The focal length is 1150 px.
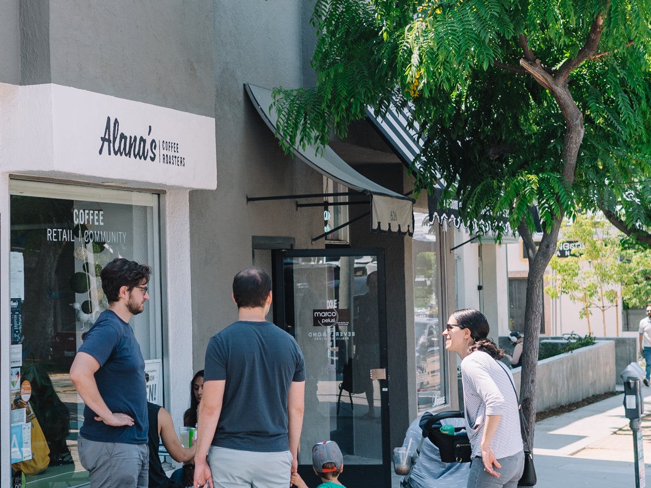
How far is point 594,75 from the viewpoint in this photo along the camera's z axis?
27.9ft

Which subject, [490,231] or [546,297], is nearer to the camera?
[490,231]

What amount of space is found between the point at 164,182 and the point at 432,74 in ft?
7.35

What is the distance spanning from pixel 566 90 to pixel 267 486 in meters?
3.91

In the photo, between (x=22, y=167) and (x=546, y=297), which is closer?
(x=22, y=167)

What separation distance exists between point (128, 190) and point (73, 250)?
80 centimetres

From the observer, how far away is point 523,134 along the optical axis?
28.5 feet

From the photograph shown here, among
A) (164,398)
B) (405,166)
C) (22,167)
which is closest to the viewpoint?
(22,167)

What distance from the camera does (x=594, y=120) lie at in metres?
8.45

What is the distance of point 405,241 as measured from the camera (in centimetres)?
1290

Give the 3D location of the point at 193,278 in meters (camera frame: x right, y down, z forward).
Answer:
(-1.02, 0.27, 8.98)

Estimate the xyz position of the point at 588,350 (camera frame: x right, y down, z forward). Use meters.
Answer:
(4.98, 2.02, 21.55)

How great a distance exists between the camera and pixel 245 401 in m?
5.54

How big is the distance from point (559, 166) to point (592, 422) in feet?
32.6

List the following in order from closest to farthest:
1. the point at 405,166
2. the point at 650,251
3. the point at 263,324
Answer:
the point at 263,324, the point at 405,166, the point at 650,251

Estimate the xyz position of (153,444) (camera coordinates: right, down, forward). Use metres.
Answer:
(-1.07, 1.26, 7.25)

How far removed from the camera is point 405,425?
1226cm

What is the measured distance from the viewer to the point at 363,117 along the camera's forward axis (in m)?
10.7

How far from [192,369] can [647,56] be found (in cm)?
412

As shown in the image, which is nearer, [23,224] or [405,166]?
[23,224]

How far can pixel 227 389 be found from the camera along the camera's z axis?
5566 mm

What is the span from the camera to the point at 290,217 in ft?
34.5

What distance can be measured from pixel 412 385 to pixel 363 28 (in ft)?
17.5
